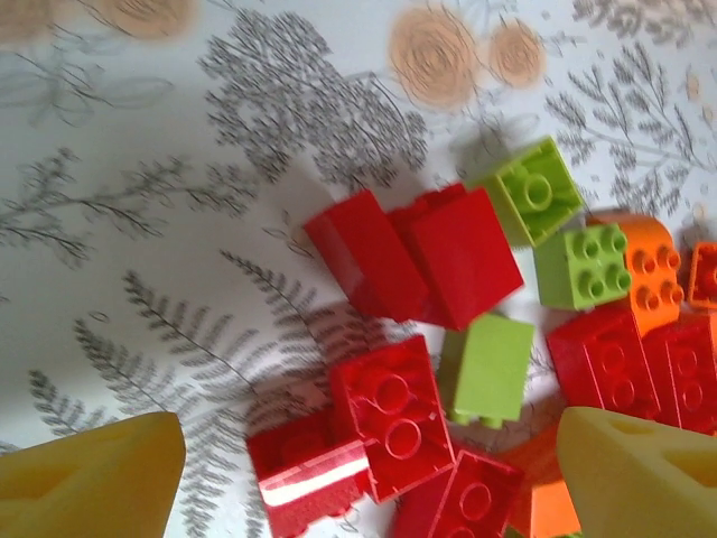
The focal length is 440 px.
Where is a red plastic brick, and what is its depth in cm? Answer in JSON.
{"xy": [309, 465], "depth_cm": 12.5}
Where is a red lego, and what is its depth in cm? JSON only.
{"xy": [384, 391], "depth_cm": 14.5}
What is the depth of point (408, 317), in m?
0.136
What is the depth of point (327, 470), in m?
0.127
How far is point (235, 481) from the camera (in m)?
0.145
